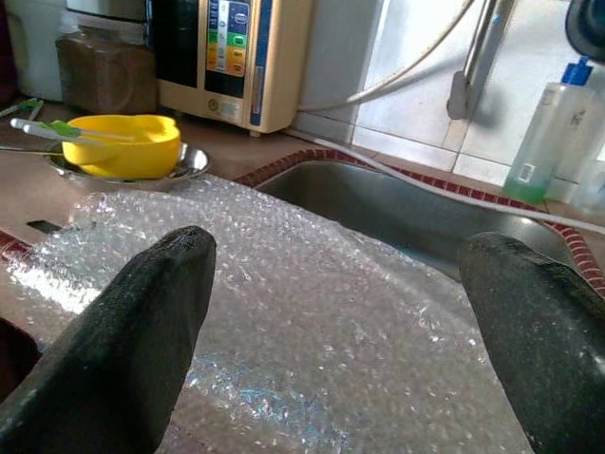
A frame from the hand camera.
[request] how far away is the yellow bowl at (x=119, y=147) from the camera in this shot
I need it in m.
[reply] The depth is 0.34 m.
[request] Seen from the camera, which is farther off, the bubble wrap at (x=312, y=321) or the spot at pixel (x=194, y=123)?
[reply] Probably the spot at pixel (x=194, y=123).
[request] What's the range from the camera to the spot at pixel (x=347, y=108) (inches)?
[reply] I'd say 27 in.
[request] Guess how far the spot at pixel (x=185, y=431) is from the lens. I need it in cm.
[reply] Roughly 22 cm.
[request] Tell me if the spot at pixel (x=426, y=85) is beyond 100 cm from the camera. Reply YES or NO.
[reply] NO
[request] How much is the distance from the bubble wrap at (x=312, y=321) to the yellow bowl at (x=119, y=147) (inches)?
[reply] roughly 10 in
